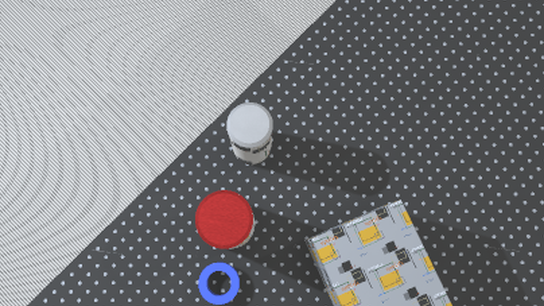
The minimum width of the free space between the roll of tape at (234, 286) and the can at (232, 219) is 1.9 cm.
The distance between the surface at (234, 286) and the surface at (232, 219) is 13.1 cm.
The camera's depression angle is 80°.
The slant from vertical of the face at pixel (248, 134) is 90°.
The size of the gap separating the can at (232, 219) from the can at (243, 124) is 5.1 cm.
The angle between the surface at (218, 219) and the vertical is 90°.
